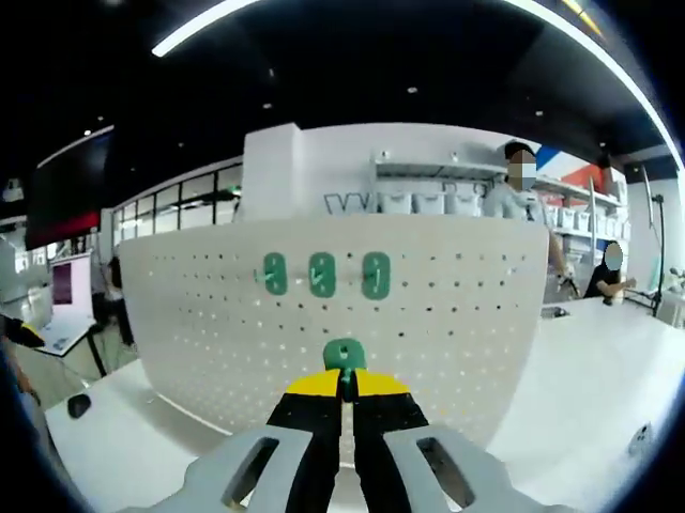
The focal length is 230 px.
The segment joining the spot at pixel column 421, row 203 and the white perforated mounting plate at column 448, row 321 has a length of 195.5 cm.
Measured from the camera, the spot at pixel column 523, row 246 is 18.4 cm away.
From where the picture was taken, the spot at pixel column 185, row 253 is about 25.4 cm away.
In this photo, of the white perforated mounting plate at column 448, row 321 and the spot at pixel column 182, row 402, the one closer to the camera is the white perforated mounting plate at column 448, row 321.
Looking at the spot at pixel column 289, row 190 and the spot at pixel column 462, row 208, what sits nearer the lens is the spot at pixel column 462, row 208.
Measured point to point, the spot at pixel column 289, row 190 and the spot at pixel column 182, row 402 are 253.7 cm apart.
